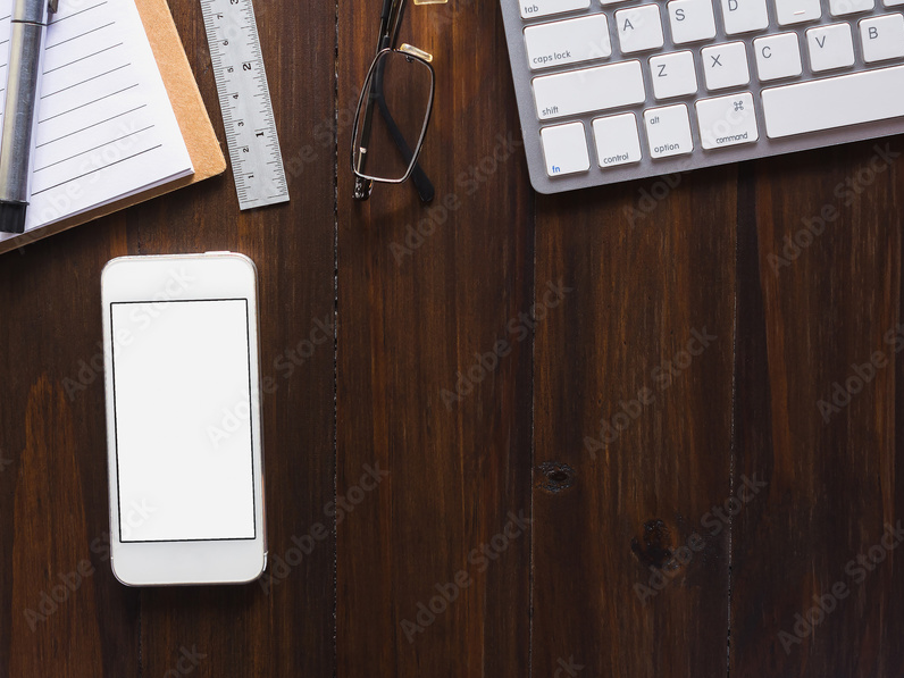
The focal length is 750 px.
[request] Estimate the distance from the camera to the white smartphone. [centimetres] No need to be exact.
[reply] Around 29 cm
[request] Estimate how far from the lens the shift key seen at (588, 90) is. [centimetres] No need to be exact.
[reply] Around 28 cm
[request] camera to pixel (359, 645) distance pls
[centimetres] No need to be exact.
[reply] Around 30 cm
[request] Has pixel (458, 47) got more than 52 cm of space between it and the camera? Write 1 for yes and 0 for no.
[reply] 0
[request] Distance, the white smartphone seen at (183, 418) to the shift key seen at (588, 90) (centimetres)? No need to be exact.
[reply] Around 20 cm
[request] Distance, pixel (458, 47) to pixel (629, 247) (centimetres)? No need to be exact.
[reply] Around 10 cm
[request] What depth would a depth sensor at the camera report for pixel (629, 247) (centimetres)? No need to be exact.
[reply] Around 29 cm
